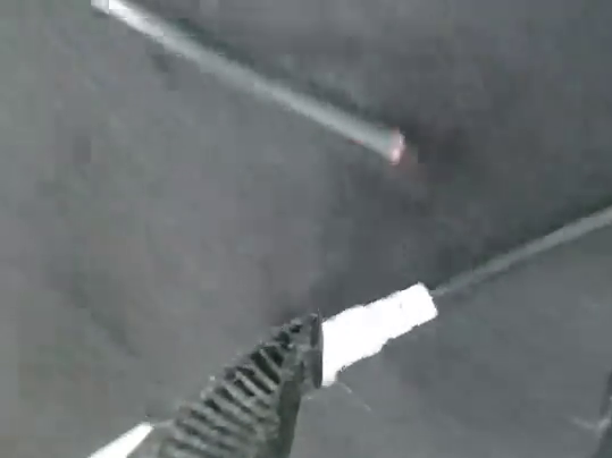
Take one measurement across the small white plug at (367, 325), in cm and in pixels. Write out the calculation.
True size ≈ 1.4 cm
Edges: (355, 306), (382, 348)
Size in the image = sqrt((382 - 355)^2 + (348 - 306)^2) = 50 px
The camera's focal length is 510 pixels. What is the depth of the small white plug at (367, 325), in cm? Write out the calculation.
Distance = focal length * true size / size in the image = 510 * 1.4 / 50 = 14.3 cm
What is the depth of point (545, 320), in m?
0.129
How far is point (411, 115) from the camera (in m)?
0.113
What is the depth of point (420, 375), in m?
0.140
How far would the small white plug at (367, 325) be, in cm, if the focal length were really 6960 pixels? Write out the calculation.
Distance = focal length * true size / size in the image = 6960 * 1.4 / 50 = 194.9 cm
